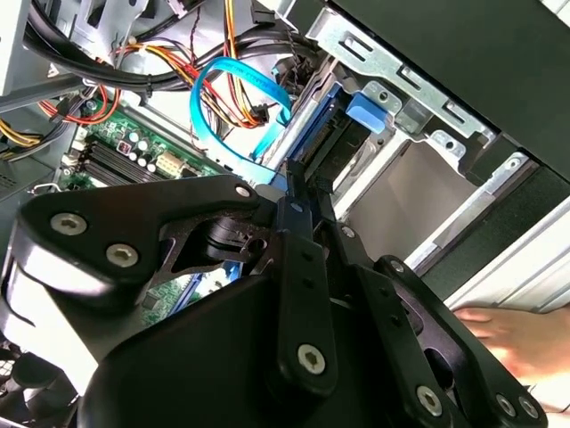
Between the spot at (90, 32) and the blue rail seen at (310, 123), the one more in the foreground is the blue rail seen at (310, 123).
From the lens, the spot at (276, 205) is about 122 mm away.
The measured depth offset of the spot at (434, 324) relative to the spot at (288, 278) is 21 mm.
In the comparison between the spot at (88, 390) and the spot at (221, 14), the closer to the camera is the spot at (88, 390).
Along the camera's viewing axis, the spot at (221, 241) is 109 mm out.
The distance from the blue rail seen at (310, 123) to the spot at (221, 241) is 78 mm.
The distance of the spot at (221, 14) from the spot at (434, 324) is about 264 mm.
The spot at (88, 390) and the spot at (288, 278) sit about 43 mm from each other.
